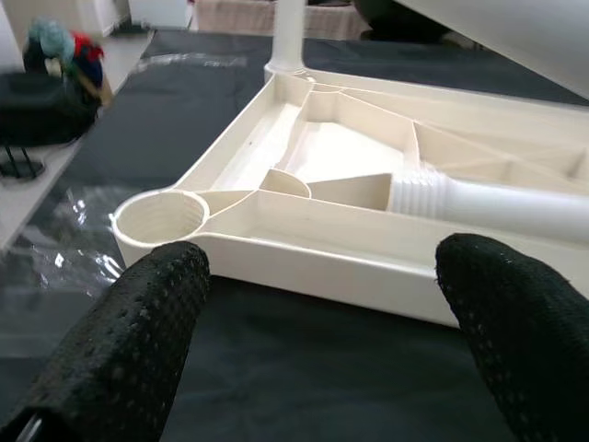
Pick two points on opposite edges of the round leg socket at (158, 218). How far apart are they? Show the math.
True size ≈ 4.7 cm
Edge pixels: (116, 235), (204, 200)
Apparent size = √((204 − 116)² + (235 − 200)²) = 95 px
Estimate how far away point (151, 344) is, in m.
0.066
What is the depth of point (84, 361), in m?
0.056
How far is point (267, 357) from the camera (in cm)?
17.6
